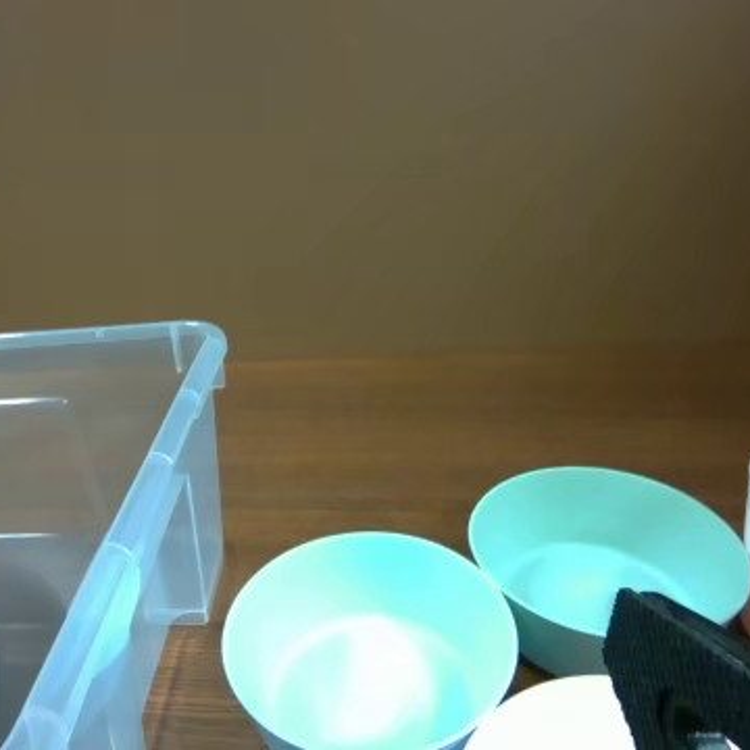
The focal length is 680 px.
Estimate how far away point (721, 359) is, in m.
0.57
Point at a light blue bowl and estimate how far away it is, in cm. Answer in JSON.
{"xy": [371, 632], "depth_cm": 32.6}
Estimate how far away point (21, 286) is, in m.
0.63
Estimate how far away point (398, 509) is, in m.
0.42
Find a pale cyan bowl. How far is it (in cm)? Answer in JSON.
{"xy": [588, 532], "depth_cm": 36.5}
